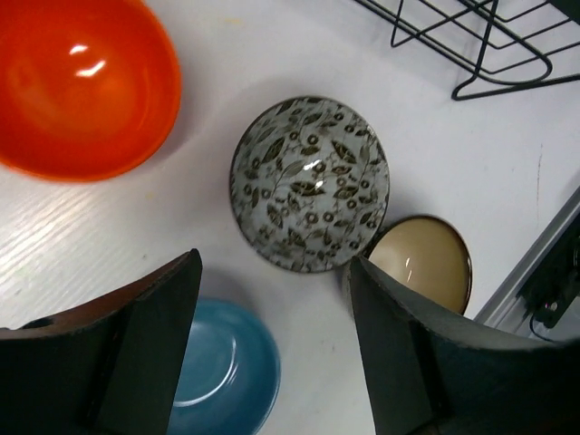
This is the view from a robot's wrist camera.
Q: Gripper tips nearest to the dish rack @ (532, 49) or the blue bowl @ (228, 384)?
Options: the blue bowl | the dish rack
A: the blue bowl
Q: what's the side-to-side gap from the fingers to the patterned bowl @ (309, 176)
Options: left: 2.1 cm | right: 2.1 cm
A: right: 2.1 cm
Q: Would a 6 cm advance of the TCP along its approach vector fall short of the patterned bowl @ (309, 176)?
Options: No | Yes
A: Yes
